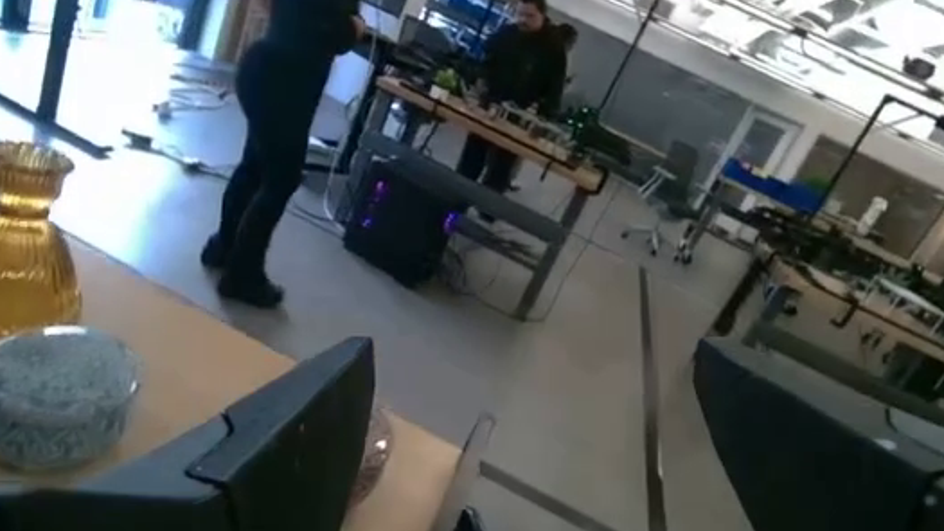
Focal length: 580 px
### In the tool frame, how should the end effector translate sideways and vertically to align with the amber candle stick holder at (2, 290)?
Move the gripper 272 mm left and 67 mm down.

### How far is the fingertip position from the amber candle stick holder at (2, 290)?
About 335 mm straight-line.

